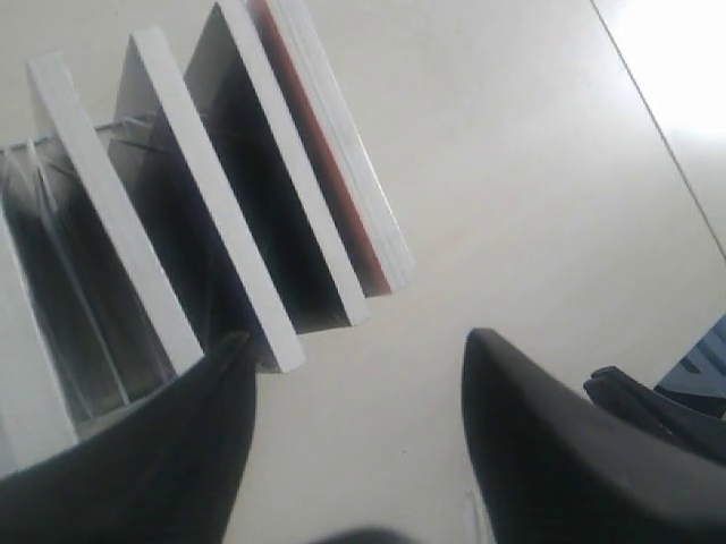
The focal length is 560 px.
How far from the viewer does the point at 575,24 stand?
23.52 inches

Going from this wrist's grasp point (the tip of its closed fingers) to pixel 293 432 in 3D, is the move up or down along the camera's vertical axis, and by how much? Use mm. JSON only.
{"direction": "down", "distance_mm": 105}

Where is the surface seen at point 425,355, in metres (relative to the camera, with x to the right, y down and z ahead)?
(0.054, 0.090, 0.465)

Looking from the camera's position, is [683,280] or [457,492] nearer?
[457,492]

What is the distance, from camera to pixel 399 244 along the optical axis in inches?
9.42

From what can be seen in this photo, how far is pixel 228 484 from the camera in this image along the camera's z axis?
9.9 centimetres

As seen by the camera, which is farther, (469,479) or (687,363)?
(687,363)

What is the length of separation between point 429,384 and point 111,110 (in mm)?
322

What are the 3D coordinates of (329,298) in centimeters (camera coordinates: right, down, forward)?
(-1.3, 2.2, 23.6)

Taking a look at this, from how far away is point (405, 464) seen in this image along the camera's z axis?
0.442 meters

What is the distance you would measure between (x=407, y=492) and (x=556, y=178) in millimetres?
322

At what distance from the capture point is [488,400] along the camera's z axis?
0.342 ft

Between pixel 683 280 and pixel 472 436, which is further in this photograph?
pixel 683 280

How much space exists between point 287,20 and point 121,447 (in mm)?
202

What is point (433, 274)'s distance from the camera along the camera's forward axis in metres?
0.481

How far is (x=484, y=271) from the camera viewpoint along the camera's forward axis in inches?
19.73

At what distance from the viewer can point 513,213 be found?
1.719 ft

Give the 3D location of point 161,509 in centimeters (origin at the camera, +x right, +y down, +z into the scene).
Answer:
(-2.3, 3.0, 6.4)

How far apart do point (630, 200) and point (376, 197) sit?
0.441m

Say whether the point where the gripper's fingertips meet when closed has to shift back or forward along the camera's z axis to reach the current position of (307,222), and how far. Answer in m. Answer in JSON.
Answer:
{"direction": "forward", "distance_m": 0.107}

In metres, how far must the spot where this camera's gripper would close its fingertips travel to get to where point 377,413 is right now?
0.336

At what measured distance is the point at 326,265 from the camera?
22.7cm

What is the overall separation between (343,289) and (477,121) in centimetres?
34.9

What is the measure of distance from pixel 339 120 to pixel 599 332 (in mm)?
407

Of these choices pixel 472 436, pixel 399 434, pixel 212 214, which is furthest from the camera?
pixel 399 434

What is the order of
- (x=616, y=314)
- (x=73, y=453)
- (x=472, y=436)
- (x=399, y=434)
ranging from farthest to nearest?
(x=616, y=314), (x=399, y=434), (x=472, y=436), (x=73, y=453)

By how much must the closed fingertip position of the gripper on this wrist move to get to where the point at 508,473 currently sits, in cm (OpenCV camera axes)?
(2.3, 0.6, -2.4)
